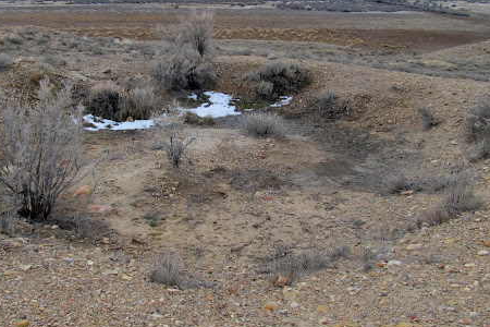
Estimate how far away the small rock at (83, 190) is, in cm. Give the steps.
Opposite edges: (75, 191), (92, 190)
True span ≈ 25.8 cm
Span in the image = √((92 − 75)² + (191 − 190)²) = 17 px
Focal length ≈ 470 px
Distance = focal length × true span / span in the image = 470 × 25.8 / 17 = 713.3 cm
